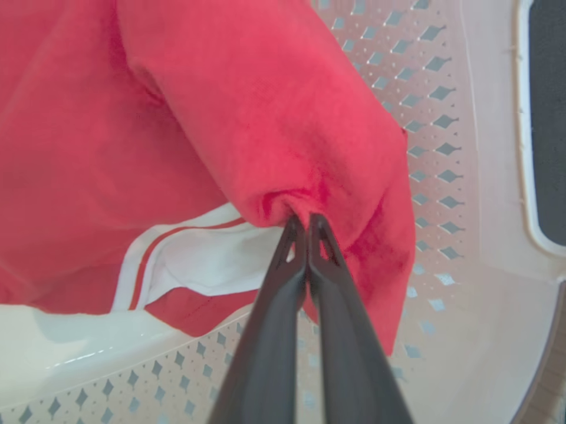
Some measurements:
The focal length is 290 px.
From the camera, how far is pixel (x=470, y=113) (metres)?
Estimated at 0.106 m.

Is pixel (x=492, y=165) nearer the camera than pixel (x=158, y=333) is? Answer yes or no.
yes

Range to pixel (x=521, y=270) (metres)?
The depth is 0.104 m.

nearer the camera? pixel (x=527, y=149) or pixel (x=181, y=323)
Pixel (x=527, y=149) is closer to the camera.

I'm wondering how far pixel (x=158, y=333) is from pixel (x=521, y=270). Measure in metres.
Close to 0.192 m.

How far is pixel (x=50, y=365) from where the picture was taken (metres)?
About 0.169 m from the camera.

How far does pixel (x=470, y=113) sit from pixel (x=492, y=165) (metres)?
0.023 m

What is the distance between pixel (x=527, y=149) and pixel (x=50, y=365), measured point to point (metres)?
Roughly 0.254 m.

